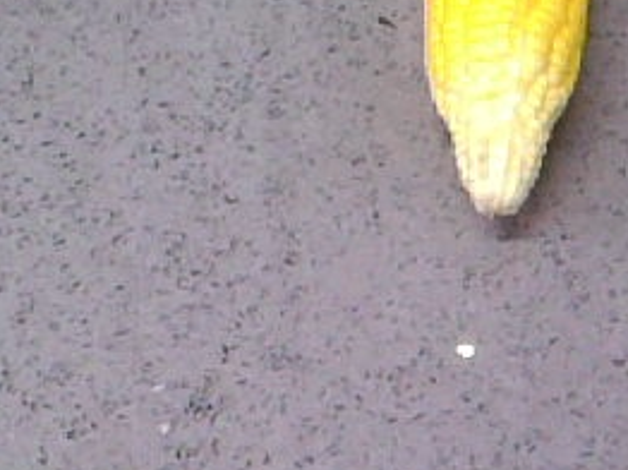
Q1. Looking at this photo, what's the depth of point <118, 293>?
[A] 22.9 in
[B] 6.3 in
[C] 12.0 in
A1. [C]

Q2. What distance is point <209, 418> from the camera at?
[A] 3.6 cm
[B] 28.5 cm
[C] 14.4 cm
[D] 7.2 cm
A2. [B]

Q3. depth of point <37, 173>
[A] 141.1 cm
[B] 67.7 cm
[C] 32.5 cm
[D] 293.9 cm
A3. [C]

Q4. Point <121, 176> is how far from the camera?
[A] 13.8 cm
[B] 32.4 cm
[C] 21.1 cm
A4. [B]

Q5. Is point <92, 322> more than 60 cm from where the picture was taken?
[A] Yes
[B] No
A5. [B]

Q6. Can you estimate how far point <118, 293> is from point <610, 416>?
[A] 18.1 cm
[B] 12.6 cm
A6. [B]

